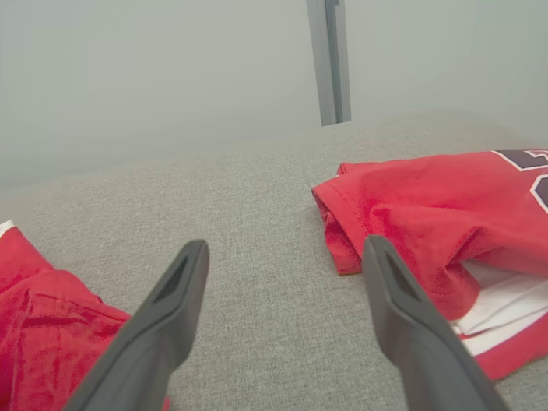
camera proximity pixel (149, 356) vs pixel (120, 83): pixel (149, 356)
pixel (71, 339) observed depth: 19 cm
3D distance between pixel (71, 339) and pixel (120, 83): 65 cm
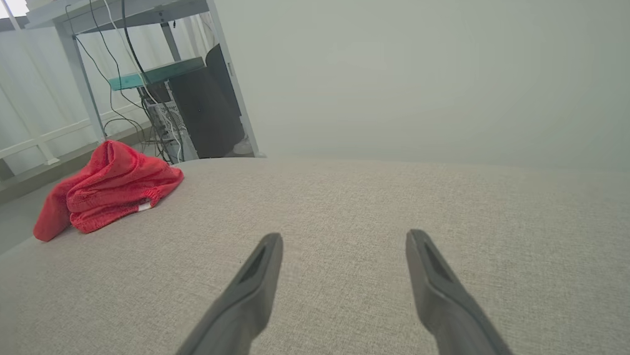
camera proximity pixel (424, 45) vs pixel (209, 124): pixel (424, 45)
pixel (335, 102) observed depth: 80 cm
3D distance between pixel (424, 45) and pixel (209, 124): 139 cm
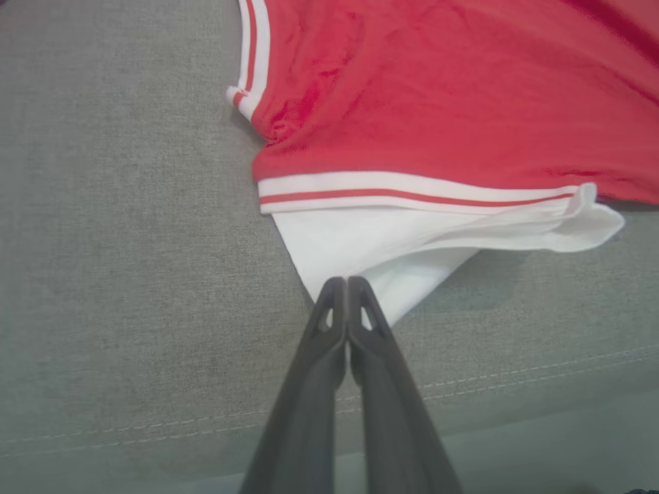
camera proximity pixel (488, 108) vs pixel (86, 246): pixel (86, 246)
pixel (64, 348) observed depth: 14 cm
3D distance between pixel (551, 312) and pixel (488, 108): 12 cm
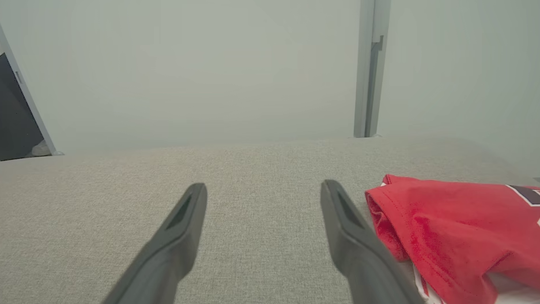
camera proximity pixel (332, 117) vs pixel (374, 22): pixel (374, 22)
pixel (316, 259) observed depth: 26 cm
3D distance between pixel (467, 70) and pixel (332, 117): 35 cm
